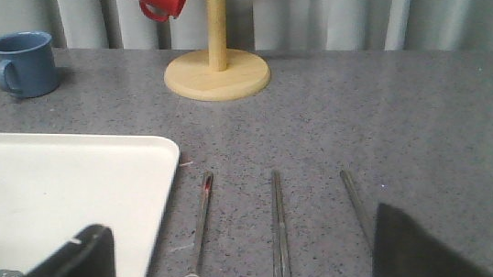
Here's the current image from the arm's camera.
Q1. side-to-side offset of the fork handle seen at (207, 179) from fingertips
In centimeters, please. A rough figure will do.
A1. Left 4cm.

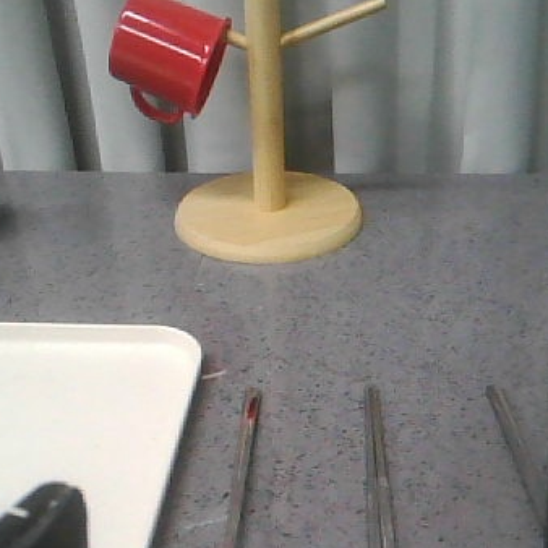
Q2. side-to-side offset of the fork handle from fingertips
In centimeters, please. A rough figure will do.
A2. Left 4cm.

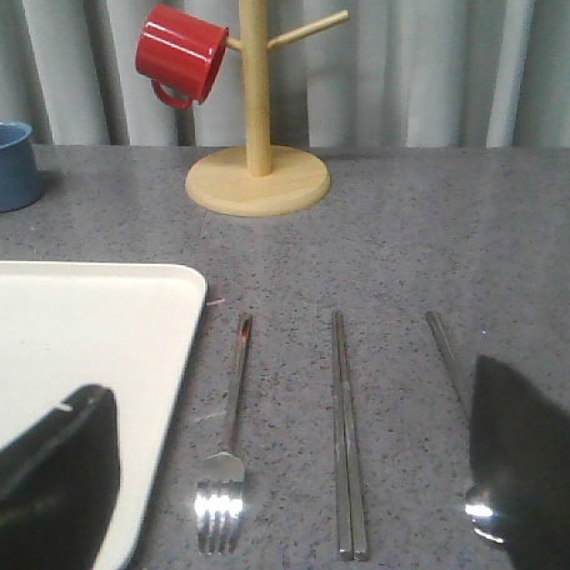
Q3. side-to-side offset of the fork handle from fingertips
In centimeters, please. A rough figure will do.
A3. Left 4cm.

